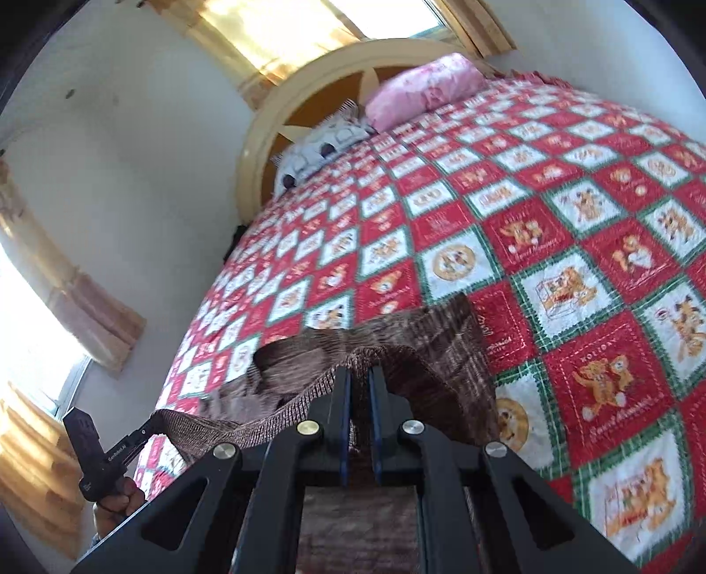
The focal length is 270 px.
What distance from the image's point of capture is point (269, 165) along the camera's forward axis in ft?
4.894

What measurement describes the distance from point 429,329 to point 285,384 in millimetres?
200

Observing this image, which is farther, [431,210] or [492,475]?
[431,210]

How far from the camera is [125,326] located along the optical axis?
1.143m

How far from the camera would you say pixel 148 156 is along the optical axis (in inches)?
55.55

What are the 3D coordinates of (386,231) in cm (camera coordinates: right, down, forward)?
(5.2, -11.9, 43.3)

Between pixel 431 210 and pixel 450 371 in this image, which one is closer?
pixel 450 371

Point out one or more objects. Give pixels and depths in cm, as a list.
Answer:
- sweater [441, 353]: 21.7 cm

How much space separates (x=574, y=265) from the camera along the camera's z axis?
0.637 feet

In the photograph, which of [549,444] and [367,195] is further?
[367,195]

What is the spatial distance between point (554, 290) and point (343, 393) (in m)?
0.215

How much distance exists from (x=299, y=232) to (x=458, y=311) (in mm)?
575

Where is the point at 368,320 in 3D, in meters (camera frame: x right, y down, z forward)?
(0.015, 0.019, 0.307)

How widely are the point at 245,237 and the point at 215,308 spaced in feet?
1.742

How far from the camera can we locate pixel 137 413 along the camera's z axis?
106.0 cm

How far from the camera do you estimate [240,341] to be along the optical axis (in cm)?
49.3

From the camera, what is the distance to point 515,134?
0.400 meters

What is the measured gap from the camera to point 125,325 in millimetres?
1146
